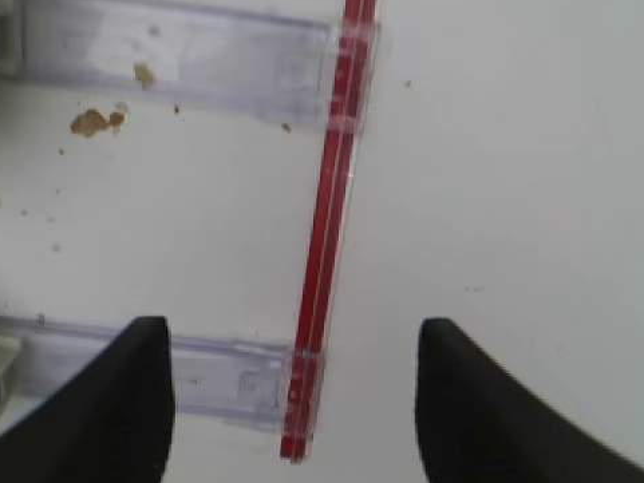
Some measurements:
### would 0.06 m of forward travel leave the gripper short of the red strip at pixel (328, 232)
Yep

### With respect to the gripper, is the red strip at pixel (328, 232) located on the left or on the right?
Right, that's it.

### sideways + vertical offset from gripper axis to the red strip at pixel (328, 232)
Shift 0.013 m to the right and 0.030 m down.

